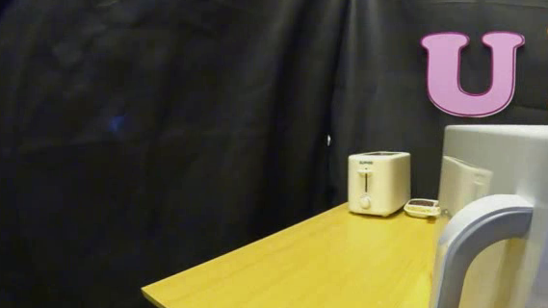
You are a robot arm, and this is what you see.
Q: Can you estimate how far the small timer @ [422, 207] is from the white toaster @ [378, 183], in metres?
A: That's roughly 0.139 metres.
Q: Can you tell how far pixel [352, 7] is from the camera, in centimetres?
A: Pixel [352, 7] sits about 100.0 centimetres away.
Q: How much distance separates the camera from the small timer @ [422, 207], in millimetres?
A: That's 686 millimetres.
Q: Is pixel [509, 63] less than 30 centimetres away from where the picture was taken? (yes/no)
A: no
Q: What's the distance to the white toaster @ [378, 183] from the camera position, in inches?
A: 27.1 inches or so.
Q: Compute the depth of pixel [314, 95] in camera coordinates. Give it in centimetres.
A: That's 94.1 centimetres.
